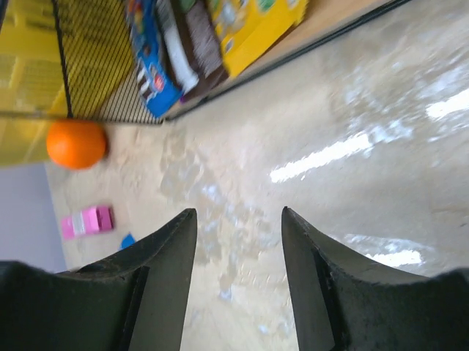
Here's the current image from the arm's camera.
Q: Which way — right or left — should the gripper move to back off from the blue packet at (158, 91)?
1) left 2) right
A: 2
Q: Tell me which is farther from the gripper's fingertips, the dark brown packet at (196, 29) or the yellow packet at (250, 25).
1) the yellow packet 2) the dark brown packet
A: 2
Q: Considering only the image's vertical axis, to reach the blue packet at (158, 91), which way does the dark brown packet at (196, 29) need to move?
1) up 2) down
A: 2
